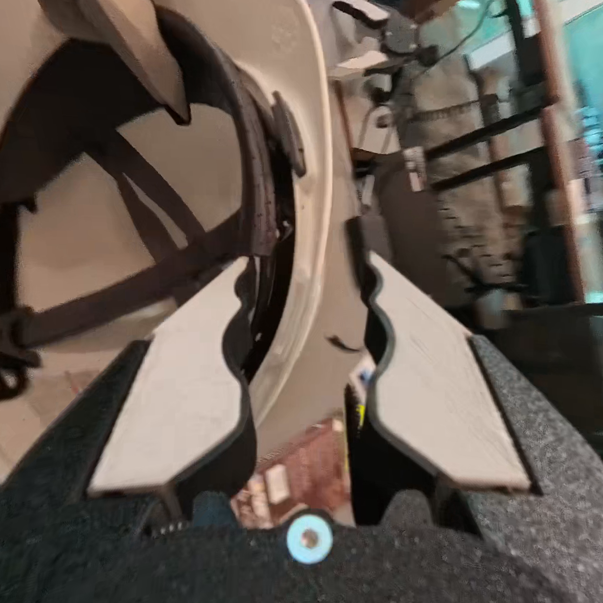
The depth at the spot at pixel (127,493) is 63 mm.
In camera coordinates, the spot at pixel (38,130) has a depth of 214 mm.
As the crow flies, the spot at pixel (412,93) to the spot at pixel (242,254) is 2823 mm.
The camera is separated from the spot at pixel (369,56) by 552 mm.
Out of the spot at pixel (555,12) and the spot at pixel (160,43), closest to the camera is the spot at pixel (160,43).
Ranking the spot at pixel (412,93) and the spot at pixel (242,254) by depth, the farther comes out as the spot at pixel (412,93).
